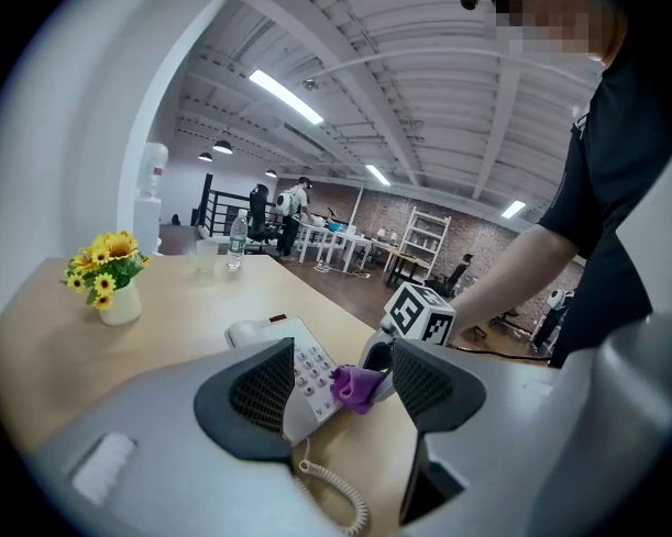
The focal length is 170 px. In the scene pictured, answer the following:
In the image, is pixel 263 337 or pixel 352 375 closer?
pixel 352 375

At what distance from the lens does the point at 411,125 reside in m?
2.12

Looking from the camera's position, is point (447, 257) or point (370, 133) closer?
point (370, 133)

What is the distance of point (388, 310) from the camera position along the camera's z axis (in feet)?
0.83

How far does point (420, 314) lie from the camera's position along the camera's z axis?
0.19 meters

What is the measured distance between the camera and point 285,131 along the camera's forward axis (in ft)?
10.51

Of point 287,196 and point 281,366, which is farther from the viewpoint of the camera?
point 287,196

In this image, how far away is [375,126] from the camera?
2459mm

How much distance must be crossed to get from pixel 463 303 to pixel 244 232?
2.314 feet

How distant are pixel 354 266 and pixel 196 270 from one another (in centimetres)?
388.0

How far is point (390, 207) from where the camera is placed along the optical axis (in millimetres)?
4756

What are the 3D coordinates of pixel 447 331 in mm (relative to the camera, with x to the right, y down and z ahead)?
(154, 89, 198)

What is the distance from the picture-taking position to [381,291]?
320.9 centimetres

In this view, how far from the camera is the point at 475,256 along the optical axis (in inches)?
143.17

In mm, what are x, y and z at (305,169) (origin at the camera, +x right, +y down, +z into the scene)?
(-1121, -3553, 5378)

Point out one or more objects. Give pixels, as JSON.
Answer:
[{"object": "coiled cord", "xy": [357, 499]}]

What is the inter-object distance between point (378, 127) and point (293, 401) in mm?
3215

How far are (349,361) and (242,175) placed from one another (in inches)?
250.56
